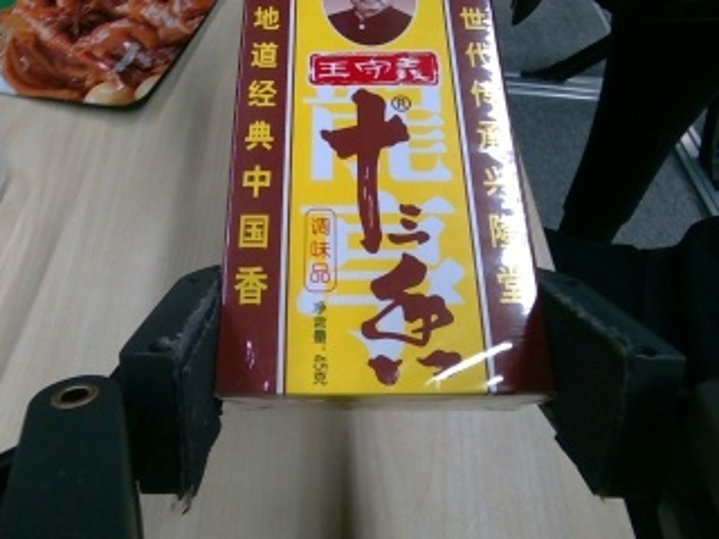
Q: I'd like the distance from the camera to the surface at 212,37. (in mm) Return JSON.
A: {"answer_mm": 272}
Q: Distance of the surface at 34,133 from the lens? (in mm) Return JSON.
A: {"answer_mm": 217}
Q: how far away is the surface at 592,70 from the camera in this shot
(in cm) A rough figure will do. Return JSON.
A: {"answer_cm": 129}
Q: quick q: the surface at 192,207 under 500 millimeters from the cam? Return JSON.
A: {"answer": true}
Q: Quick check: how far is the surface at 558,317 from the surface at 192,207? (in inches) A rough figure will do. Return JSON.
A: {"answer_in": 7}
